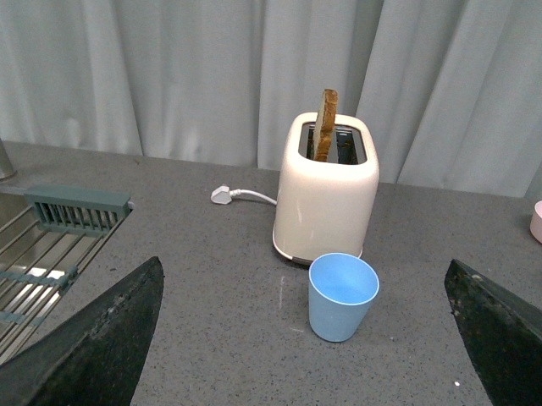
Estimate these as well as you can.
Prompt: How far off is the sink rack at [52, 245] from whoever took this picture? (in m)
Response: 0.595 m or so.

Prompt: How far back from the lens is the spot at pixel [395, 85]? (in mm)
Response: 611 mm from the camera.

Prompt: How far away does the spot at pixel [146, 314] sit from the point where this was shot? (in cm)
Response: 8.7 cm.

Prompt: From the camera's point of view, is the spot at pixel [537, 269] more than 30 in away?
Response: Nope

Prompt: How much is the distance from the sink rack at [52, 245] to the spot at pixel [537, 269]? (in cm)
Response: Estimated: 81.2 cm.

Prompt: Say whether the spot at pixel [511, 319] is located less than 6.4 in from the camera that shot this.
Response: Yep

